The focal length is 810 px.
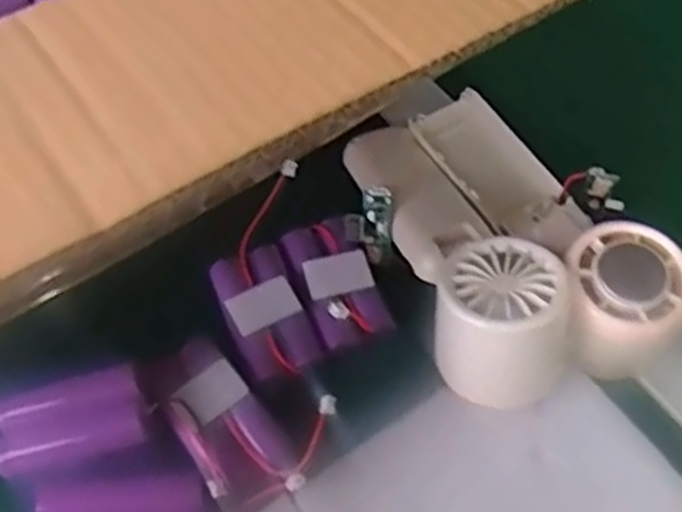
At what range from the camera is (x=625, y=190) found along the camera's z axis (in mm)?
606

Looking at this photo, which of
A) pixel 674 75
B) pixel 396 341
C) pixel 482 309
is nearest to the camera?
pixel 482 309

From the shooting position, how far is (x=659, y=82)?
1.863 ft

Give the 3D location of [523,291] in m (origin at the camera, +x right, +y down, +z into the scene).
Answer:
(0.075, 0.014, 0.333)

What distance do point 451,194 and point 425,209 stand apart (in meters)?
0.016

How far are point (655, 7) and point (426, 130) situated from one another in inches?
9.32

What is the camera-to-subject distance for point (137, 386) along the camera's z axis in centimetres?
34.2

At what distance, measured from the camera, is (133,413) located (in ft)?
1.117

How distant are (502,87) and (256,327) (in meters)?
0.298

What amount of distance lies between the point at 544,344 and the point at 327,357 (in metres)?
0.096

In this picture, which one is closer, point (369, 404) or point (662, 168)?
point (369, 404)

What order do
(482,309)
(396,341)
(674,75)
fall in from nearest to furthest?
(482,309) → (396,341) → (674,75)

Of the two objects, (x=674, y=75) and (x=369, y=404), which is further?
(x=674, y=75)

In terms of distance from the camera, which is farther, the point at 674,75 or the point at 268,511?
the point at 674,75

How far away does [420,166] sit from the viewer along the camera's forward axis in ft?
1.353

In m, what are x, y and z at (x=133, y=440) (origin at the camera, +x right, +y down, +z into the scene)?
(-0.086, 0.076, 0.340)

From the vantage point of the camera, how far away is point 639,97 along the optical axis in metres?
0.575

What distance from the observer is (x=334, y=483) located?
0.339 meters

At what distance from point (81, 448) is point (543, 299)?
0.199 metres

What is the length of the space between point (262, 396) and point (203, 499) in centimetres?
4.9

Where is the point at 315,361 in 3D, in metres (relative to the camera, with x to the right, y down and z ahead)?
(-0.011, 0.047, 0.366)

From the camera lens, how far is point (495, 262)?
1.139ft

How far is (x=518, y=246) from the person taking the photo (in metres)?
0.348
